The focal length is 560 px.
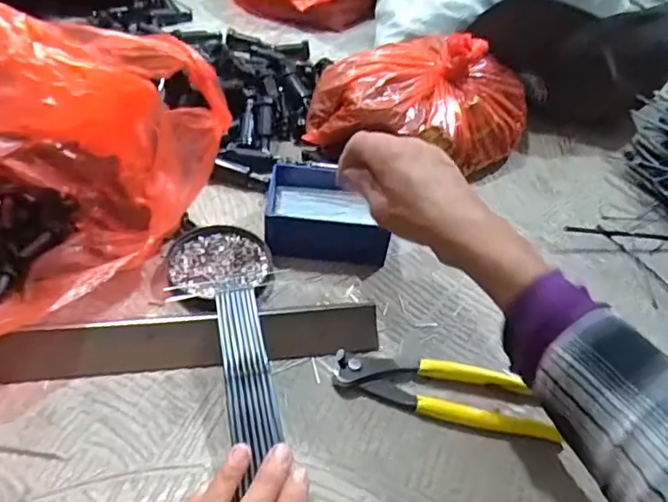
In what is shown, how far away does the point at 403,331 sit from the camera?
1.490 feet

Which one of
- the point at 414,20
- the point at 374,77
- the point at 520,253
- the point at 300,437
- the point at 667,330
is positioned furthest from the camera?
the point at 414,20

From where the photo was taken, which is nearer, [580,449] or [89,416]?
[580,449]

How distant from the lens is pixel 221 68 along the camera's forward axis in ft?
2.140

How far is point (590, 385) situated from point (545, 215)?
33.1 cm

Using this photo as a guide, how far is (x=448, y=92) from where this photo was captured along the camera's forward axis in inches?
23.87

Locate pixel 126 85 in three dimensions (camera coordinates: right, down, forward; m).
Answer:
(-0.157, -0.125, 0.427)

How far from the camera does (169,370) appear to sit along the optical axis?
405mm

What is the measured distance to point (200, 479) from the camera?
34.8cm

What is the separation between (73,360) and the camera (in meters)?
0.393

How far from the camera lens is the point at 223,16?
2.916ft

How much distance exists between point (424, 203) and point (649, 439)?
179 millimetres

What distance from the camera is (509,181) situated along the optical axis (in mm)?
638

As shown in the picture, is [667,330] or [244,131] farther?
[244,131]

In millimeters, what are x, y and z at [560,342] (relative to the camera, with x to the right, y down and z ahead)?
(126, 51, 312)

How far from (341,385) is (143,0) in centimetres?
68.2

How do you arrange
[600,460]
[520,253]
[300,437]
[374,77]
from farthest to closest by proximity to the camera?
[374,77], [300,437], [520,253], [600,460]

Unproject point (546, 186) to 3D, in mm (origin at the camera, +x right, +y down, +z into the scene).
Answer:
(239, -73, 635)

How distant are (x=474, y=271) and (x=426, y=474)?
136 mm

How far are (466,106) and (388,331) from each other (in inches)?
11.27

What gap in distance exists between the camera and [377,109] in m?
0.551

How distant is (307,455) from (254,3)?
2.466 ft

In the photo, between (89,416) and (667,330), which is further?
(667,330)
